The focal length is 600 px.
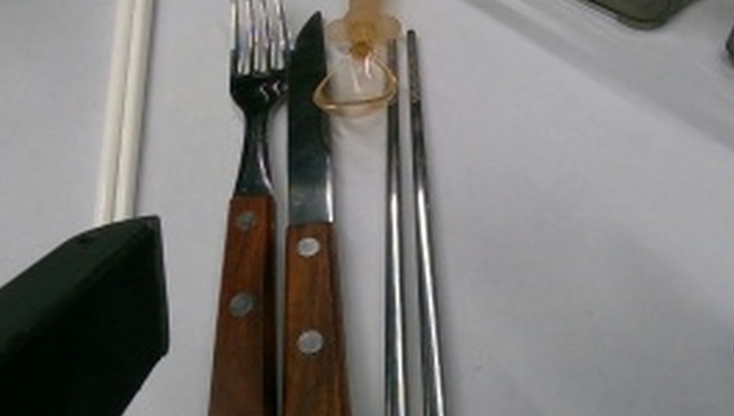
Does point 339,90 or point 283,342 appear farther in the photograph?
point 339,90

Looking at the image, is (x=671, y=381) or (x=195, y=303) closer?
(x=671, y=381)

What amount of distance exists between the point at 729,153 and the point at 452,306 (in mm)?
95

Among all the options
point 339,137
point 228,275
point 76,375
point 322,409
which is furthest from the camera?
point 339,137

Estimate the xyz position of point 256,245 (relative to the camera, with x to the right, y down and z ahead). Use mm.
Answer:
(-29, 10, 160)

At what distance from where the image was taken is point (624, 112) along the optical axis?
185mm

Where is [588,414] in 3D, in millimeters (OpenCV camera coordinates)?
(49, 46, 132)

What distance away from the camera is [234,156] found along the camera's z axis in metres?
0.196

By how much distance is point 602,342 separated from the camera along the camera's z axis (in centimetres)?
14.2

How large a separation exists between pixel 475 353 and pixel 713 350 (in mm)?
55

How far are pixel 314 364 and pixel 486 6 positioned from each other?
0.511 ft

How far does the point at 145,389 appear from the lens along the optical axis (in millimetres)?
150

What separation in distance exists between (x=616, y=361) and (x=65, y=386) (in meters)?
0.117

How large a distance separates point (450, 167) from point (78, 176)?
122mm

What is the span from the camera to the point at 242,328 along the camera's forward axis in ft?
0.478

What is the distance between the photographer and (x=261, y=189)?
176 millimetres

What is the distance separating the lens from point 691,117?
18.0cm

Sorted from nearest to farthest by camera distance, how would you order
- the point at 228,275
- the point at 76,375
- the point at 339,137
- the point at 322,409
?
the point at 76,375 → the point at 322,409 → the point at 228,275 → the point at 339,137

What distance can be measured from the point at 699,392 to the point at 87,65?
0.771 feet

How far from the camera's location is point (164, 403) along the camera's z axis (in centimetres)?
14.8

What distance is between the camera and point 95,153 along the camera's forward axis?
0.206m

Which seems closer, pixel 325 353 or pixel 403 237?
pixel 325 353

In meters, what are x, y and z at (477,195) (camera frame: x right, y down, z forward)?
(0.032, -0.004, 0.173)
